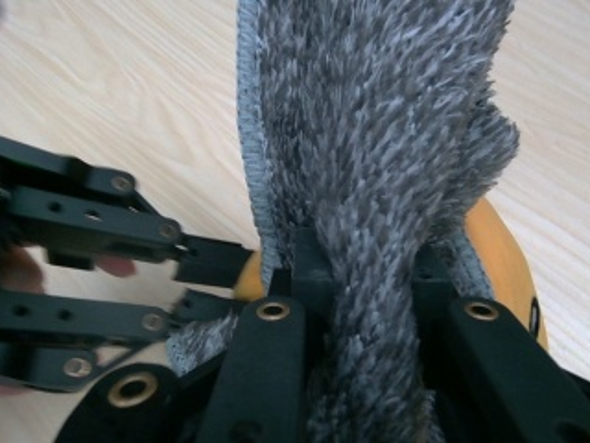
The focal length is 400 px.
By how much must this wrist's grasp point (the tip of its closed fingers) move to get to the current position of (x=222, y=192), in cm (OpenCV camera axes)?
(-6.5, -2.6, 16.5)

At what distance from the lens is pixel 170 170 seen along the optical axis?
0.29 m

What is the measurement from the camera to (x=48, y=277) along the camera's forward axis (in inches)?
10.12

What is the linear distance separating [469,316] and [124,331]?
118 mm

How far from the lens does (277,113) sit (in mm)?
95

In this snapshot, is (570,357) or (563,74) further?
(563,74)

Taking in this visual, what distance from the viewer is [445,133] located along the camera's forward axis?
0.08 m

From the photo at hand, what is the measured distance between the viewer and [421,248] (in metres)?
0.09

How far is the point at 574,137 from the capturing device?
0.921ft

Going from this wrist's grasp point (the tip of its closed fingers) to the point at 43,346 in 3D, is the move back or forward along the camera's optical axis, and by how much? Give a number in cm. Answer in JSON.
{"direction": "forward", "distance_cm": 2.3}

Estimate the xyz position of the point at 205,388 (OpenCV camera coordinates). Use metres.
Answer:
(-0.015, 0.028, 0.068)

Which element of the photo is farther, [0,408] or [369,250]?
[0,408]

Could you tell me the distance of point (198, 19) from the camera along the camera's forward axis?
0.36 meters

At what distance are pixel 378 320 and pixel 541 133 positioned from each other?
28.1 cm

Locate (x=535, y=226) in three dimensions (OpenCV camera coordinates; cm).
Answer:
(15.7, 0.3, 25.1)

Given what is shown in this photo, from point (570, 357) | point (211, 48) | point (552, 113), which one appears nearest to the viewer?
point (570, 357)

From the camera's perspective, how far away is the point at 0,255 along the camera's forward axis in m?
0.14

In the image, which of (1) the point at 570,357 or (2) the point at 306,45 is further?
(1) the point at 570,357

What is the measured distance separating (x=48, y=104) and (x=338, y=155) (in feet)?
1.06

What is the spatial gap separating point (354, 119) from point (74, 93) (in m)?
0.32

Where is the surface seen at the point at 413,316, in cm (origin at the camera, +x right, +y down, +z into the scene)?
(2.3, 1.8, 7.7)

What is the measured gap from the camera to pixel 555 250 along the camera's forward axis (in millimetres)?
243

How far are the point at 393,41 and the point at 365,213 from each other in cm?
3.3

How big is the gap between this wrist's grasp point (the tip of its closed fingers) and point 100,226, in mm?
99

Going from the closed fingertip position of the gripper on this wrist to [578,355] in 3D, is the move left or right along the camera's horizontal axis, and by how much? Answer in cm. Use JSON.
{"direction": "right", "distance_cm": 14.3}

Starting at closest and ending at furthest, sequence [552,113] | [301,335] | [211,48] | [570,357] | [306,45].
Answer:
[301,335], [306,45], [570,357], [552,113], [211,48]
